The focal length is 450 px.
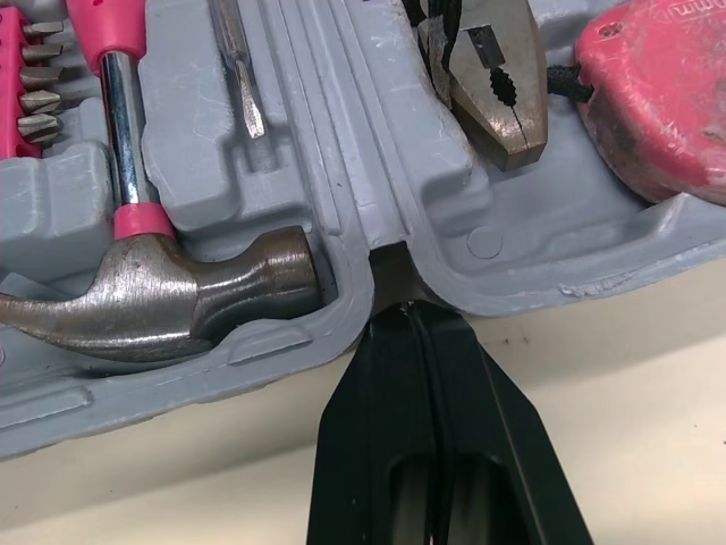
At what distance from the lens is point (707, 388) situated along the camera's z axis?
108 millimetres

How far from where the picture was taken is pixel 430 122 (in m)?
0.100

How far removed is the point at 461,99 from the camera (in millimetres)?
107

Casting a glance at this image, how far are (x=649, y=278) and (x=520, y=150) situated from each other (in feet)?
0.131

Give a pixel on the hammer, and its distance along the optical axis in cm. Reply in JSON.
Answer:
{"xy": [170, 295], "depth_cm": 9.0}

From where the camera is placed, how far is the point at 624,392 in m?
0.109

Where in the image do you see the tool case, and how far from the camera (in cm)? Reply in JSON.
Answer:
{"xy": [329, 125], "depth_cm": 10.0}

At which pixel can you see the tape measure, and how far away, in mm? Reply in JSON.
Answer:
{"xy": [658, 91], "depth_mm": 101}

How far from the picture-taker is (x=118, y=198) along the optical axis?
101 millimetres

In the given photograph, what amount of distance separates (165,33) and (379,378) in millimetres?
102

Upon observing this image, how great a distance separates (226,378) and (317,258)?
3.1 centimetres

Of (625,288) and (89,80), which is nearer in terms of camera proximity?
(625,288)

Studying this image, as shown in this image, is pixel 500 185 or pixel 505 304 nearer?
pixel 505 304

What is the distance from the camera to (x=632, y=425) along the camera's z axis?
10.7 centimetres

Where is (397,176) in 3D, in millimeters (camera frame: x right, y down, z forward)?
(7, -21, 95)

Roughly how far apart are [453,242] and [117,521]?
0.349 feet

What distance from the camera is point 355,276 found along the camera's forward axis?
0.088 meters

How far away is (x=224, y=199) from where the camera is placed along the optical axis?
97 millimetres

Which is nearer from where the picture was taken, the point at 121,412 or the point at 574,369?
the point at 121,412

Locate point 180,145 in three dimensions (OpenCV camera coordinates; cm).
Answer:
(-4.2, -2.9, 10.1)
